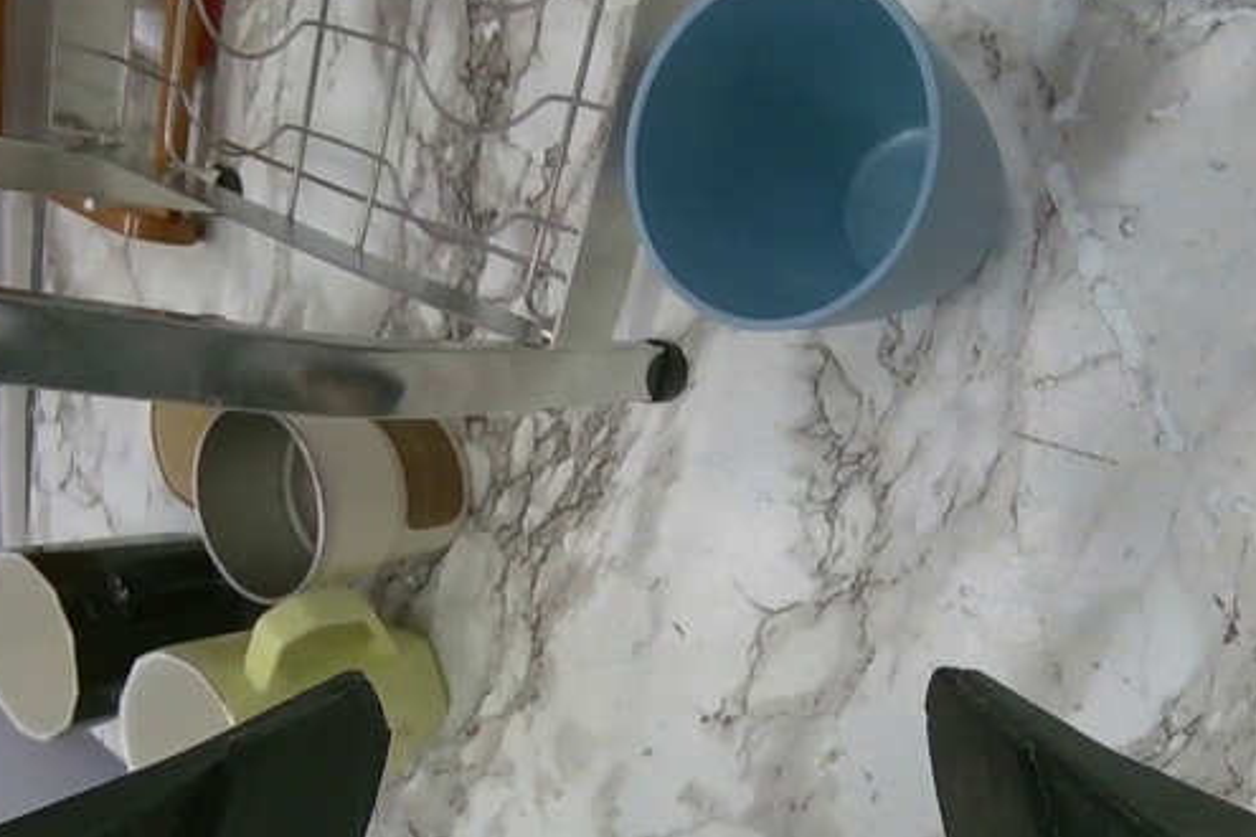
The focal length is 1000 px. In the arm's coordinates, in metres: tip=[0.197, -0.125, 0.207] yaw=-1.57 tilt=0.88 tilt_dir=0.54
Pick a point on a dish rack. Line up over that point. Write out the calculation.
Dish rack: at (430, 148)
Going straight down, the gripper lands at: (1002, 540)
Gap right in the image ≈ -0.235 m
Gap up in the image ≈ 0.148 m
Image right, in the arm's axes = (cos(yaw), sin(yaw)) = (cos(-1.57), sin(-1.57)) = (0.001, -1.000)
Image up, in the arm's axes = (-sin(yaw), cos(yaw)) = (1.000, 0.001)
Move = gap right * image right + gap up * image up = -0.235 * (0.001, -1.000) + 0.148 * (1.000, 0.001) = (0.148, 0.235) m
Target = tip + move = (0.197, -0.125) + (0.148, 0.235) = (0.345, 0.110) m
Distance to move = sqrt(0.148^2 + 0.235^2) = 0.278 m
Lined up before moving (within 0.02 m)? 0.278 >= 0.02, so no
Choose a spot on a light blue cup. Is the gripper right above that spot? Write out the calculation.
Light blue cup: at (813, 166)
Going straight down, the gripper lands at: (1002, 540)
Gap right in the image ≈ -0.051 m
Gap up in the image ≈ 0.112 m
Image right, in the arm's axes = (cos(yaw), sin(yaw)) = (cos(-1.57), sin(-1.57)) = (0.001, -1.000)
Image up, in the arm's axes = (-sin(yaw), cos(yaw)) = (1.000, 0.001)
Move = gap right * image right + gap up * image up = -0.051 * (0.001, -1.000) + 0.112 * (1.000, 0.001) = (0.112, 0.051) m
Target = tip + move = (0.197, -0.125) + (0.112, 0.051) = (0.309, -0.074) m
Distance to move = sqrt(0.112^2 + 0.051^2) = 0.123 m
Lined up (within 0.02 m)? 0.123 >= 0.02, so no
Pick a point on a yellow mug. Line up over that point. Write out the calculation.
Yellow mug: at (189, 691)
Going straight down, the gripper lands at: (1002, 540)
Gap right in the image ≈ -0.268 m
Gap up in the image ≈ -0.061 m
Image right, in the arm's axes = (cos(yaw), sin(yaw)) = (cos(-1.57), sin(-1.57)) = (0.001, -1.000)
Image up, in the arm's axes = (-sin(yaw), cos(yaw)) = (1.000, 0.001)
Move = gap right * image right + gap up * image up = -0.268 * (0.001, -1.000) + (-0.061) * (1.000, 0.001) = (-0.061, 0.268) m
Target = tip + move = (0.197, -0.125) + (-0.061, 0.268) = (0.136, 0.143) m
Distance to move = sqrt((-0.061)^2 + 0.268^2) = 0.275 m
Lined up before moving (within 0.02 m)? 0.275 >= 0.02, so no
